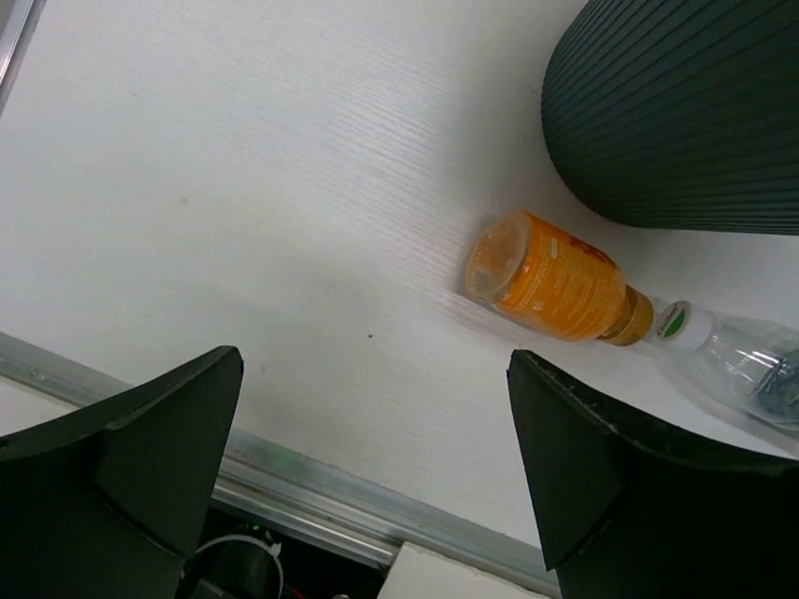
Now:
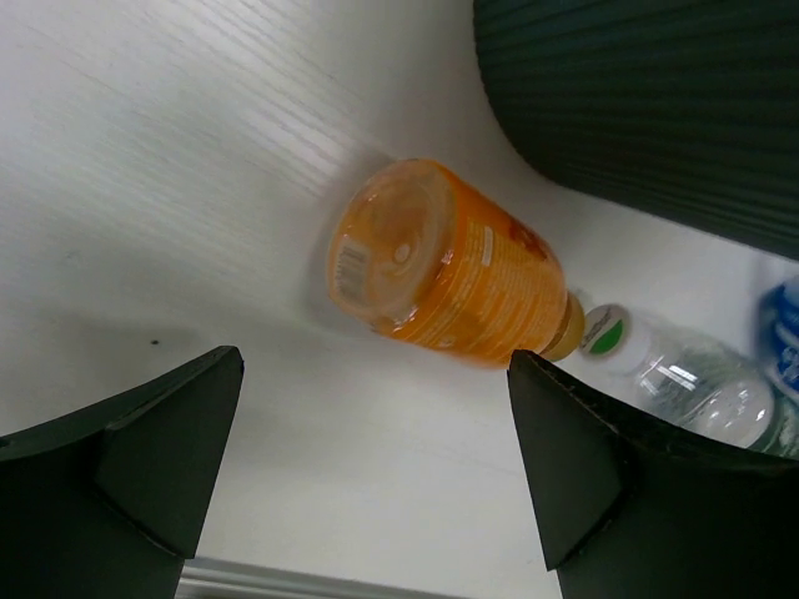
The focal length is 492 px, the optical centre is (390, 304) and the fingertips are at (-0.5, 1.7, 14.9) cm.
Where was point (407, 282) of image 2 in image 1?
[507, 274]
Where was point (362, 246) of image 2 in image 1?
[486, 269]
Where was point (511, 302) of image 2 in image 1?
[575, 282]
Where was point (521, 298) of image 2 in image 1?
[583, 281]
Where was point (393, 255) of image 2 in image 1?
[503, 265]
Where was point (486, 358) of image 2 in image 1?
[567, 323]
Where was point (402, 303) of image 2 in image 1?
[505, 285]
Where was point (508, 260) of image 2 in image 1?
[570, 257]
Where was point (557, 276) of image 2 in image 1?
[611, 270]
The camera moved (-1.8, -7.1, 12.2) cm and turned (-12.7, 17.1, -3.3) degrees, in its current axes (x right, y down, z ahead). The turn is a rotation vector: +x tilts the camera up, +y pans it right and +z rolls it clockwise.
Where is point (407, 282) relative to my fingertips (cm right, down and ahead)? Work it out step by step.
In image 1: (507, 274)
Lens distortion: small
With the camera's turn undone = (507, 274) rotated by (12.7, -17.1, 3.3) degrees = (364, 165)
Disparity in y = 165 − 282 = -117 px
Pixels from centre = 165 − 304 = -139 px
Depth = (focal length × move down − pixels from centre × move ahead) ÷ disparity = (492 × (-7.1) − (-139) × 12.2) ÷ (-117) = (-3493.2 − (-1695.8)) ÷ (-117) = -1797.4 ÷ (-117) = 15.4 cm
Right of the camera = (x − centre x) × depth ÷ focal length = (407 − 390) × 15.4 ÷ 492 = 0.5 cm
Down from the camera = (y − centre y) × depth ÷ focal length = (282 − 304) × 15.4 ÷ 492 = -0.7 cm
Offset = (right, down, depth) − fingertips = (0.5, -0.7, 15.4) − (-0.5, 1.7, 14.9) = (1.0, -2.4, 0.5) cm
Between the fingers? no
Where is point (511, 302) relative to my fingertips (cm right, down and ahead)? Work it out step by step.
In image 1: (575, 282)
Lens distortion: small
With the camera's turn undone = (575, 282) rotated by (12.7, -17.1, 3.3) degrees = (427, 180)
Disparity in y = 180 − 302 = -122 px
Pixels from centre = 180 − 304 = -124 px
Depth = (focal length × move down − pixels from centre × move ahead) ÷ disparity = (492 × (-7.1) − (-124) × 12.2) ÷ (-122) = (-3493.2 − (-1512.8)) ÷ (-122) = -1980.4 ÷ (-122) = 16.2 cm
Right of the camera = (x − centre x) × depth ÷ focal length = (511 − 390) × 16.2 ÷ 492 = 4.0 cm
Down from the camera = (y − centre y) × depth ÷ focal length = (302 − 304) × 16.2 ÷ 492 = -0.1 cm
Offset = (right, down, depth) − fingertips = (4.0, -0.1, 16.2) − (-0.5, 1.7, 14.9) = (4.5, -1.8, 1.3) cm
Between the fingers? no
